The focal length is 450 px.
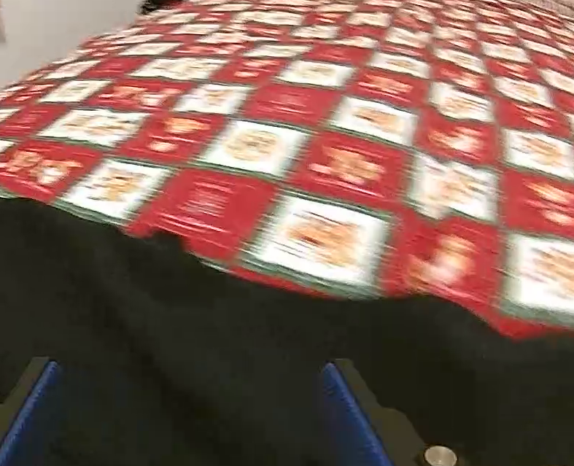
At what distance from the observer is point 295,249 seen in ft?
0.98

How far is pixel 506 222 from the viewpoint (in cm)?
30.6

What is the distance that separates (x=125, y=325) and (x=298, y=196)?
172 millimetres

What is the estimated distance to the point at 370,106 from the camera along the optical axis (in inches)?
18.29

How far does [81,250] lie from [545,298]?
0.29 meters

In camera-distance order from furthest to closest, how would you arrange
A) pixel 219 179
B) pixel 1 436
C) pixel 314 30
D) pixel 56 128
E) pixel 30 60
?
1. pixel 30 60
2. pixel 314 30
3. pixel 56 128
4. pixel 219 179
5. pixel 1 436

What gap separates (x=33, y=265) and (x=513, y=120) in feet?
1.59

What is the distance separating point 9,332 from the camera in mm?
219

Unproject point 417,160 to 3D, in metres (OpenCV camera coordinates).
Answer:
(0.117, -0.063, 0.382)

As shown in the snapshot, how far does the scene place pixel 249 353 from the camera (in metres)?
0.21

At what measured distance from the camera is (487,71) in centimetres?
58.4

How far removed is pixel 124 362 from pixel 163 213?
150 mm

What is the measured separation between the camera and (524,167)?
37.0cm

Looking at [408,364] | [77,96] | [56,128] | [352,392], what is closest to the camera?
[352,392]

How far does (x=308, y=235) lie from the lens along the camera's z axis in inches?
12.26

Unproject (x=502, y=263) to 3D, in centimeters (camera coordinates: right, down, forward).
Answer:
(14.1, 1.8, 26.8)

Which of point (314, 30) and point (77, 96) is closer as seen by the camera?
point (77, 96)

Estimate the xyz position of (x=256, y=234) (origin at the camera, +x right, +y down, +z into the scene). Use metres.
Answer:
(-0.021, 0.001, 0.312)

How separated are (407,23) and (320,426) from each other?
0.81 meters

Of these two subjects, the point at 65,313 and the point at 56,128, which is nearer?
the point at 65,313

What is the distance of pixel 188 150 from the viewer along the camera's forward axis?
40.8cm

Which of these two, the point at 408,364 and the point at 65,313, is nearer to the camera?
the point at 408,364

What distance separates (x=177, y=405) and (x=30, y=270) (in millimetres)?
143
